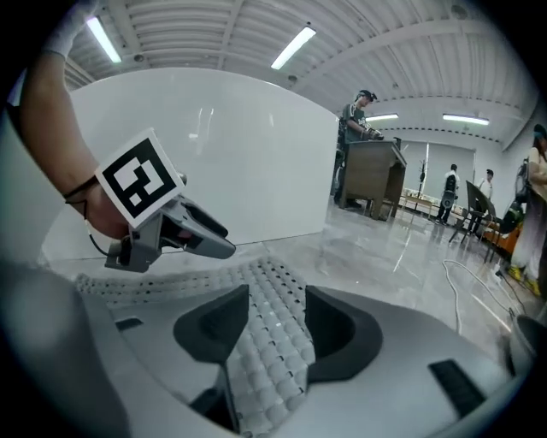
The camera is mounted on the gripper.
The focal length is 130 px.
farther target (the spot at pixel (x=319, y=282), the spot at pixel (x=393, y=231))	the spot at pixel (x=393, y=231)
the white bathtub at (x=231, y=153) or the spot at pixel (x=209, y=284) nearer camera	the spot at pixel (x=209, y=284)
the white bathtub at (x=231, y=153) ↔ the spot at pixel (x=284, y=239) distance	37.1 cm
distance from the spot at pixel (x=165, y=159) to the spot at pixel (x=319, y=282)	36.9 cm
